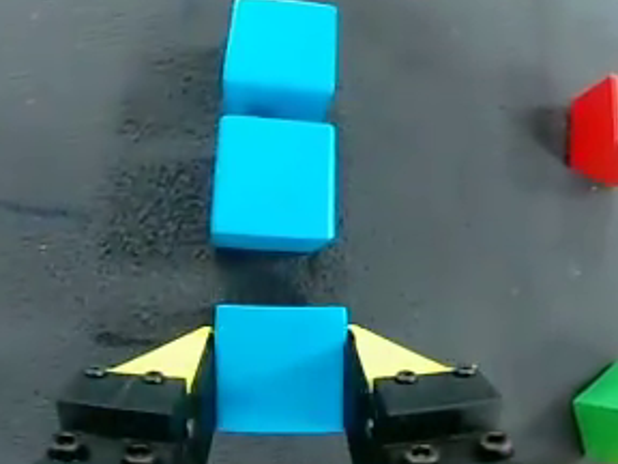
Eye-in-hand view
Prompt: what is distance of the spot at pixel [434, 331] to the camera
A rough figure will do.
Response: 14 cm.

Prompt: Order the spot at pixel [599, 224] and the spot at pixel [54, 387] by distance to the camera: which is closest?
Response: The spot at pixel [54, 387].

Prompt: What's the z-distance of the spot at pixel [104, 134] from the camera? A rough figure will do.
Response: 13 cm.

